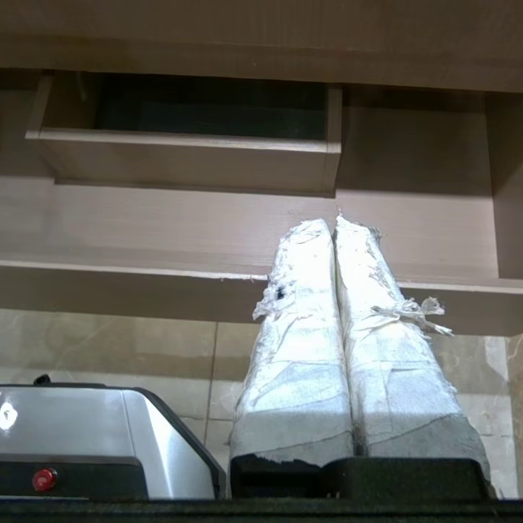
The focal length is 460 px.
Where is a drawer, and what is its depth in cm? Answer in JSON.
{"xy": [109, 110], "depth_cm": 79.1}
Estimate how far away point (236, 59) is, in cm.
55.2
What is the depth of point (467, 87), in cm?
58.6
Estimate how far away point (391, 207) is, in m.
0.720
